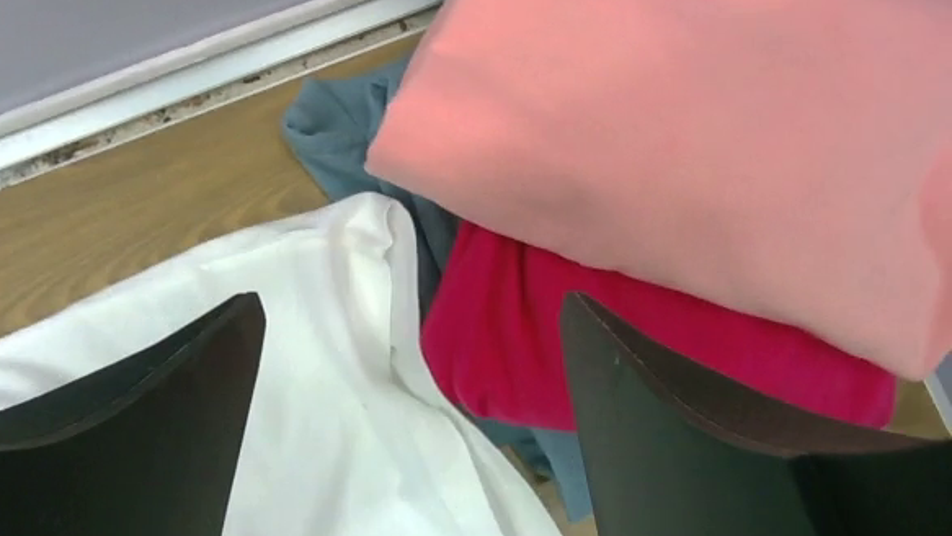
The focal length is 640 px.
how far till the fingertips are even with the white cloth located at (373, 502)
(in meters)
0.015
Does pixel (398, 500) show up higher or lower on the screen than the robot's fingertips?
lower
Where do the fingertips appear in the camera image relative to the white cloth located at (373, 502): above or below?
above
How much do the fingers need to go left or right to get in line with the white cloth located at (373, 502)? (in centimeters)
2.3 to the left
